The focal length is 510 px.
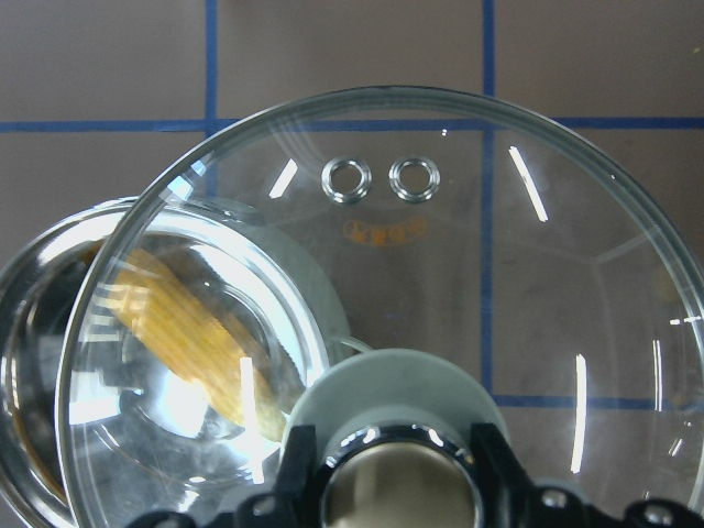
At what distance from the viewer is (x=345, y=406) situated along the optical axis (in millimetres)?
151

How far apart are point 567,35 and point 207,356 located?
39.5 centimetres

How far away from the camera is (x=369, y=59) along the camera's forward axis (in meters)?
0.446

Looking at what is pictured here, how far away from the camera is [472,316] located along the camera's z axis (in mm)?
416

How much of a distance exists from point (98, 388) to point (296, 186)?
12.0cm

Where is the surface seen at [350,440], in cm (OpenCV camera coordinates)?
(-0.1, 4.7, 13.5)

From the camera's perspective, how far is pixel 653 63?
0.432 m

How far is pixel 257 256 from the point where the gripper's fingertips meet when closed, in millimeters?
122

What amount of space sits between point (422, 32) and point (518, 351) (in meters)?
0.280

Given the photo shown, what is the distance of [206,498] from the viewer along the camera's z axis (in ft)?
0.760

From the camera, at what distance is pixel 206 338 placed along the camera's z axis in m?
0.251

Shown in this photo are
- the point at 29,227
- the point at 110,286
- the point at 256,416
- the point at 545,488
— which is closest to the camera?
the point at 545,488

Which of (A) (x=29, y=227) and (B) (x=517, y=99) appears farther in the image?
(A) (x=29, y=227)

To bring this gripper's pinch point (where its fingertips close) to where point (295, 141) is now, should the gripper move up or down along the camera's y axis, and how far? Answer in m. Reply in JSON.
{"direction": "up", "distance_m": 0.109}

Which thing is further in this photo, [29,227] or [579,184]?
[29,227]

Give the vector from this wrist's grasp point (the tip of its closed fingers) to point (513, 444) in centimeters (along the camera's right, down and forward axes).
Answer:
(12.0, 9.3, 26.6)

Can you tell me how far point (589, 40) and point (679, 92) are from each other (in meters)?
0.088

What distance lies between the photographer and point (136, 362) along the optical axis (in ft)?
0.743

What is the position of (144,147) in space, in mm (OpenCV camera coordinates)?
(-188, -104, 460)

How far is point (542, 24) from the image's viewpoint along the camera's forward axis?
1.432 ft

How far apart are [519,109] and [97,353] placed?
0.643 ft

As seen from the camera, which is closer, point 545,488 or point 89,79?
point 545,488

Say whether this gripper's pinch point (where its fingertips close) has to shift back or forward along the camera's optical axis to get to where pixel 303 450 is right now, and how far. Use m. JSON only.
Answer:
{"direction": "back", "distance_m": 0.021}

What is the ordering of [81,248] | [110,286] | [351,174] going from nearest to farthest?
1. [110,286]
2. [351,174]
3. [81,248]

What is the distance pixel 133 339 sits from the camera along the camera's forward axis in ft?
0.734

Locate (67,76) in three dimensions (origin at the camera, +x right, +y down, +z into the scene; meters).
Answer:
(-0.260, -0.170, 0.462)

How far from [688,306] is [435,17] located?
1.121ft
